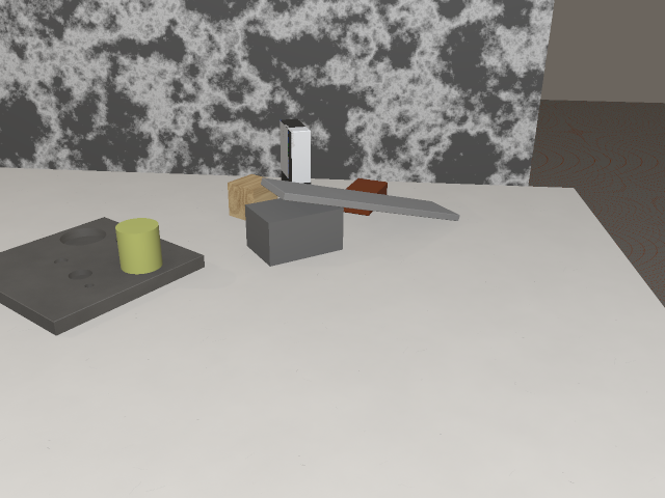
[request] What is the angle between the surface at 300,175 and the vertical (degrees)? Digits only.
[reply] 0
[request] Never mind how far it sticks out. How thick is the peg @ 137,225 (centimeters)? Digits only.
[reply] 4.0
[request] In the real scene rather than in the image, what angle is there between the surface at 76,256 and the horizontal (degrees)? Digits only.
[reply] 0
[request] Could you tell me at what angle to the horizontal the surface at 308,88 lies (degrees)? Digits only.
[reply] 90
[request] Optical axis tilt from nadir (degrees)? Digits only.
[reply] 65
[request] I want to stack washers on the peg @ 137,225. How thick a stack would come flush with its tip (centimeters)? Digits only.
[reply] 4.2
